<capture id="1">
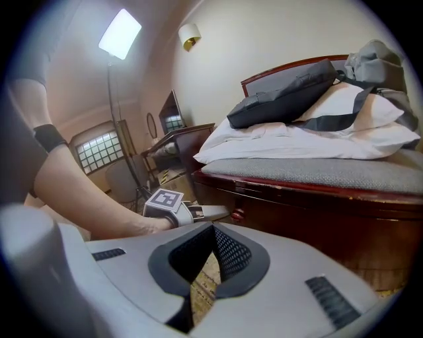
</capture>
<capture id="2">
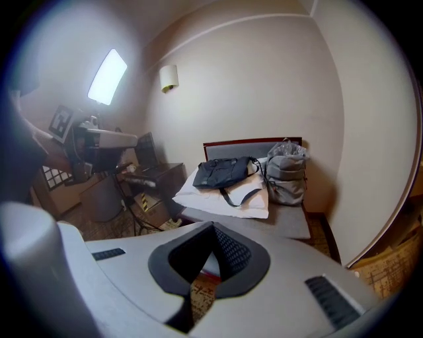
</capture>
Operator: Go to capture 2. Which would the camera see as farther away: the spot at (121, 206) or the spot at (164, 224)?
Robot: The farther one is the spot at (121, 206).
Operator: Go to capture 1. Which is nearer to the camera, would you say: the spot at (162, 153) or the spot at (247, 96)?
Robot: Closer: the spot at (247, 96)
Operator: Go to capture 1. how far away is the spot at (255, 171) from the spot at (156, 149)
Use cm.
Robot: Roughly 128.6 cm.
